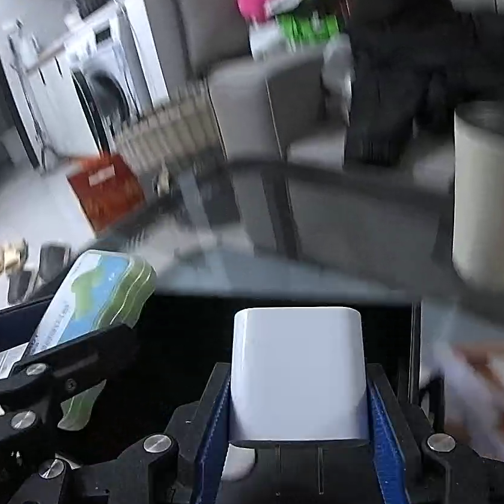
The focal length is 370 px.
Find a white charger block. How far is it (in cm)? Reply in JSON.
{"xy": [299, 378], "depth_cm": 10.4}
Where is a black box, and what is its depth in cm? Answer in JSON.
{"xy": [191, 348], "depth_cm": 23.6}
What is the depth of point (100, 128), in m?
1.245
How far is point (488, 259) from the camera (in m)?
0.252
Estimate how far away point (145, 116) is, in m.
1.144
